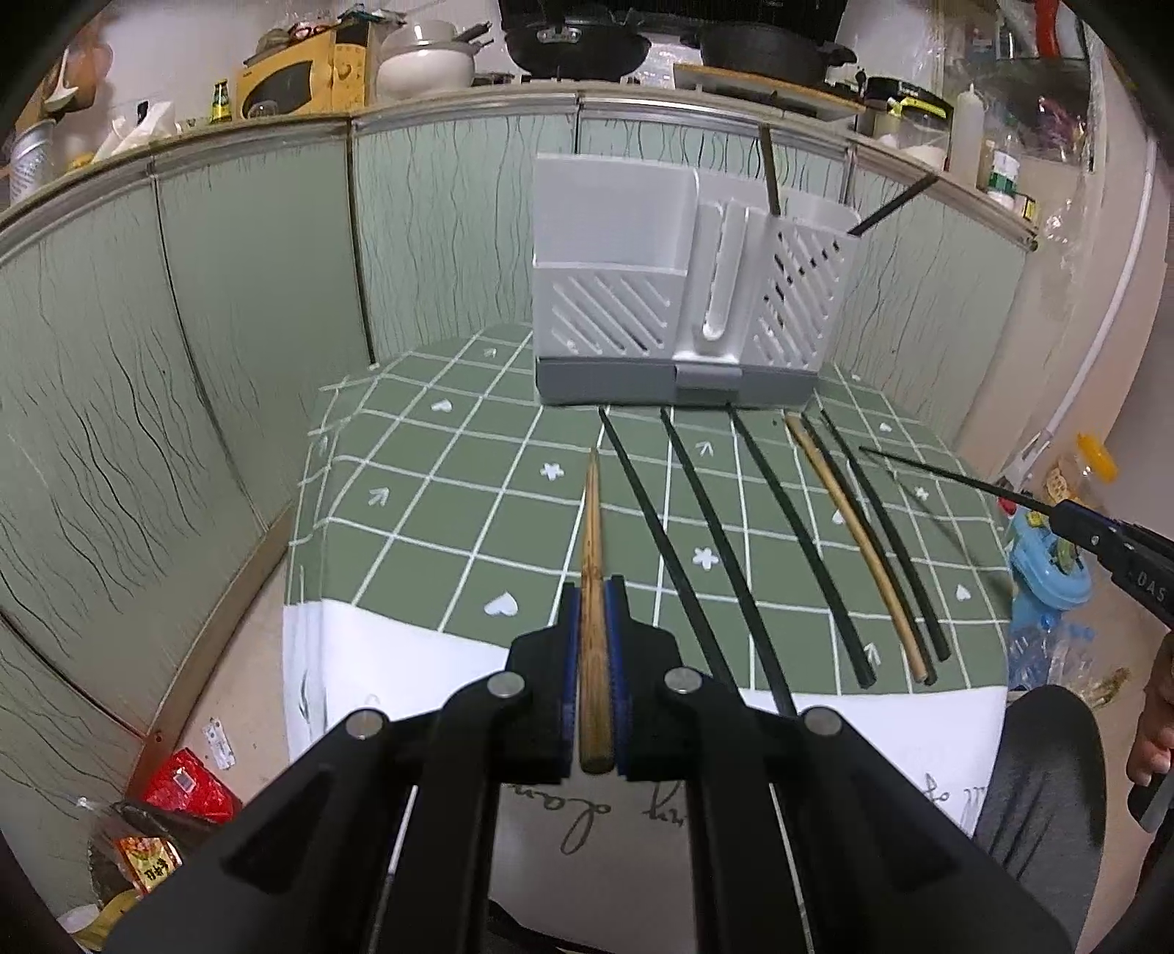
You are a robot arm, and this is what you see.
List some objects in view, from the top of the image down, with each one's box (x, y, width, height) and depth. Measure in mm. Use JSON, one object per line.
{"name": "black chopstick", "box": [727, 407, 149, 281], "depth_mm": 186}
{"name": "black chopstick", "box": [598, 407, 139, 285], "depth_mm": 190}
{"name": "black chopstick", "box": [660, 408, 138, 310], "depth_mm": 178}
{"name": "black chopstick", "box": [821, 408, 130, 254], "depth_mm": 197}

